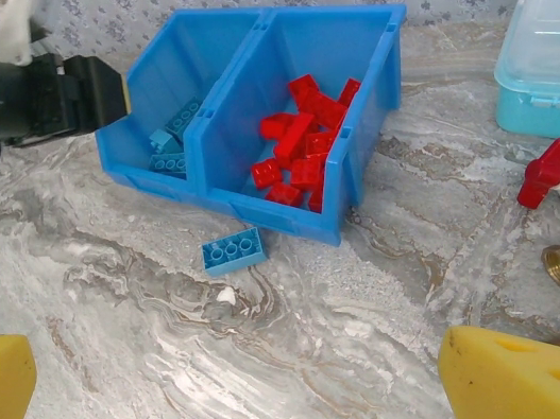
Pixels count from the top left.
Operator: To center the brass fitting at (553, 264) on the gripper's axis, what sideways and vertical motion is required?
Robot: right: 26.0 cm, down: 12.2 cm
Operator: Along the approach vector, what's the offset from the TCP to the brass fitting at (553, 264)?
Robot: 20.6 cm
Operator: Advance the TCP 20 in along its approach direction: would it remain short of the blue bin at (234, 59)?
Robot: no
